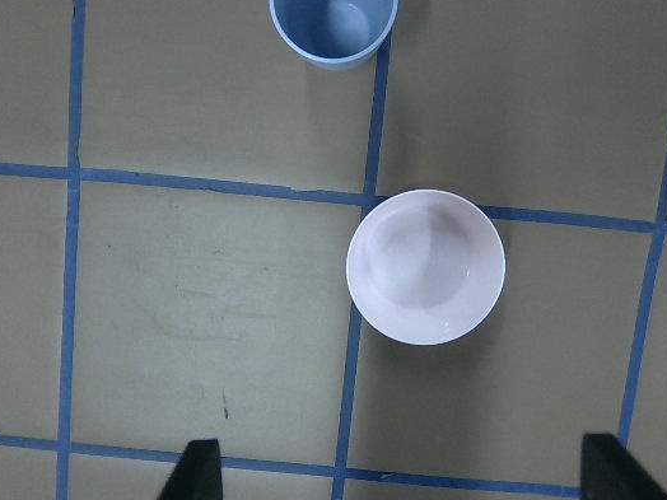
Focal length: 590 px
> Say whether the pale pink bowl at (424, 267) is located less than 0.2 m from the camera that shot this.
No
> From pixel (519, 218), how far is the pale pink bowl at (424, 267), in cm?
8.8 cm or so.
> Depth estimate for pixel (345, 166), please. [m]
It's about 0.478 m away.
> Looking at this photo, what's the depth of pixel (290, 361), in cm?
I'd estimate 50.6 cm.
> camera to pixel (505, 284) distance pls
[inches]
Somewhere near 19.2 in.
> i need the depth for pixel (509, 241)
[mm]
It's 482 mm away.
